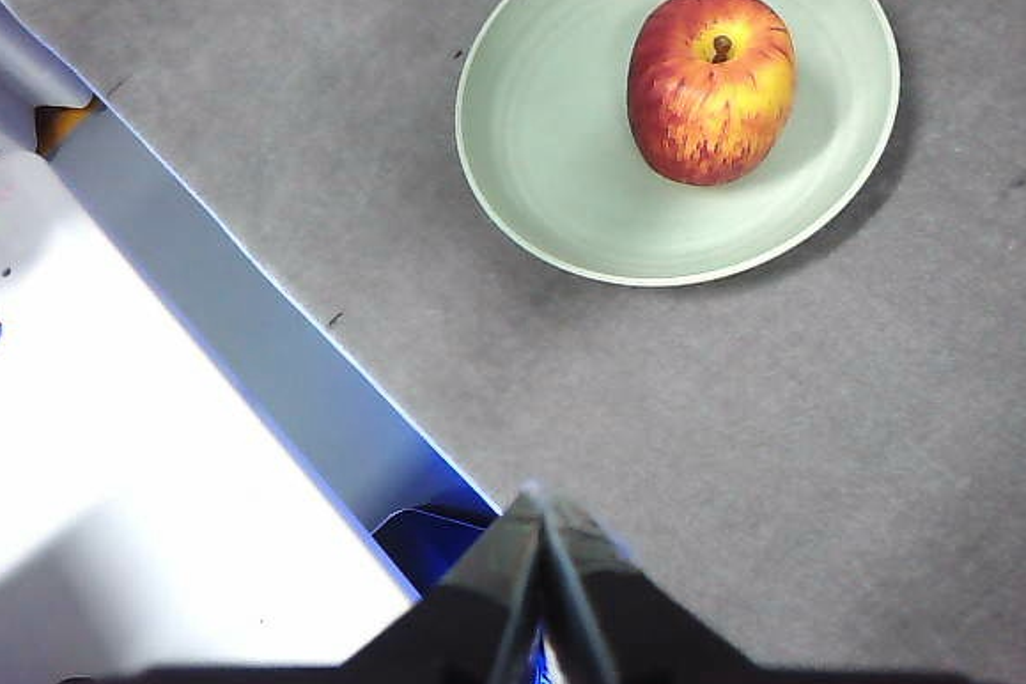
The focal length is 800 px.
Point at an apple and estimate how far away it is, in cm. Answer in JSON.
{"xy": [713, 77], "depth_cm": 31.7}
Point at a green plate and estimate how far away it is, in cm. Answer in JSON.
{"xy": [555, 169], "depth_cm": 39.4}
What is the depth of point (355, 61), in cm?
44.2
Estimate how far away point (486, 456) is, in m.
0.353
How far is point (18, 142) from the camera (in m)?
1.397
